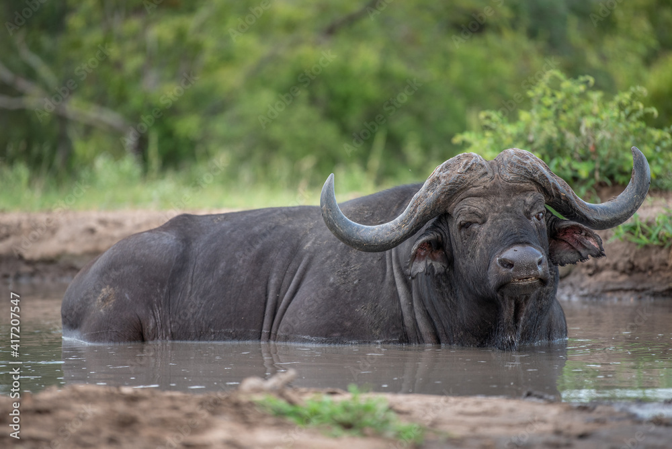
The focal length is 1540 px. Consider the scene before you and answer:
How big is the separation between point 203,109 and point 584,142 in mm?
32582

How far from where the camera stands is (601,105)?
20453 mm

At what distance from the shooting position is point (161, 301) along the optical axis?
574 inches

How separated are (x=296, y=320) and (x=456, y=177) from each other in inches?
90.4

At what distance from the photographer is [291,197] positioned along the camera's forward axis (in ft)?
91.8

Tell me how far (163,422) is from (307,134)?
42424 millimetres

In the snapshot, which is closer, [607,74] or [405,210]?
[405,210]

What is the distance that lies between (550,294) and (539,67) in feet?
142

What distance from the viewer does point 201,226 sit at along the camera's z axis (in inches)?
605

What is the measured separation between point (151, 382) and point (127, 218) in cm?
1319

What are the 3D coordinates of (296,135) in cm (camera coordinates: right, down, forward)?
(-128, -285, 4934)

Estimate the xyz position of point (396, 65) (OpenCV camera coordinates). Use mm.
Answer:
(2065, -5457, 52844)

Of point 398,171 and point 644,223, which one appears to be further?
point 398,171

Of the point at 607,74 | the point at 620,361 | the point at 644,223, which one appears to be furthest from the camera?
the point at 607,74

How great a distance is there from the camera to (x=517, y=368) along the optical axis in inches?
418

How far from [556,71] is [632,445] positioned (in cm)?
1346

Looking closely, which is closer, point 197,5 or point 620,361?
point 620,361

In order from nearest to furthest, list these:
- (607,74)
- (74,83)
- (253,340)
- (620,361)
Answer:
(620,361), (253,340), (74,83), (607,74)

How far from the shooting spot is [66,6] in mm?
46719

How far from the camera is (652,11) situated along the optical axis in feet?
162

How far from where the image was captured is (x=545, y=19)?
58.8 metres

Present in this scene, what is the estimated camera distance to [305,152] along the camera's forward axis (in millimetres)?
49656

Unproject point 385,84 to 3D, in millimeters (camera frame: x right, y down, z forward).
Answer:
(1729, -4904, 53875)
